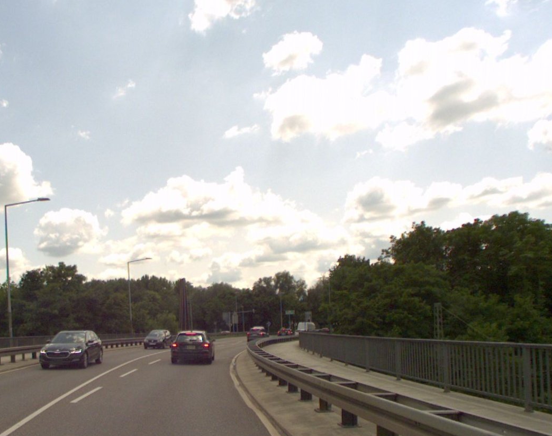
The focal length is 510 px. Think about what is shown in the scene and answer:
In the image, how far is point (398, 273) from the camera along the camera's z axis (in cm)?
7100

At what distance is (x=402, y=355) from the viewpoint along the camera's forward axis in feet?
41.9

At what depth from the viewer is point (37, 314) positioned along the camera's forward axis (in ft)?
156

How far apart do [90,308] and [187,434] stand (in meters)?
46.4

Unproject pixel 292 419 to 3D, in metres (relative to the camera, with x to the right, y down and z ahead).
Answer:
(0.28, 3.13, 8.06)

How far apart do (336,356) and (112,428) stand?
41.9ft

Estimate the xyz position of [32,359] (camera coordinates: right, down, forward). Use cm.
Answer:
(-1115, 620, 2135)

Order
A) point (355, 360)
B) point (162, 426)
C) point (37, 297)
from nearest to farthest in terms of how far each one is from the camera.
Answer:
1. point (162, 426)
2. point (355, 360)
3. point (37, 297)

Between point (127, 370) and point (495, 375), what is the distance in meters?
12.6

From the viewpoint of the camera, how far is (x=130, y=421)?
774cm

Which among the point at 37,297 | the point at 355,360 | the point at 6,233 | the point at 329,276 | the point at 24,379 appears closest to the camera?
the point at 24,379

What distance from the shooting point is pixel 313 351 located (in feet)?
87.3

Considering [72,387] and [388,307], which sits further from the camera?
[388,307]

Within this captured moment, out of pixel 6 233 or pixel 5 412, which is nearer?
pixel 5 412

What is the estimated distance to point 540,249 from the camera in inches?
2988

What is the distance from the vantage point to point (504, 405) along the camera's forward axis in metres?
8.84

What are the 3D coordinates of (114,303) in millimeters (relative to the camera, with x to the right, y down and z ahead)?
(-16665, 8313, 50734)

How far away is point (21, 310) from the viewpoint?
168 ft

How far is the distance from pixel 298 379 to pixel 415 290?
204ft

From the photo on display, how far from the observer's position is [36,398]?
32.3ft

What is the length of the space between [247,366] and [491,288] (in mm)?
68457

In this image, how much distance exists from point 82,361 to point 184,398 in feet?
31.0
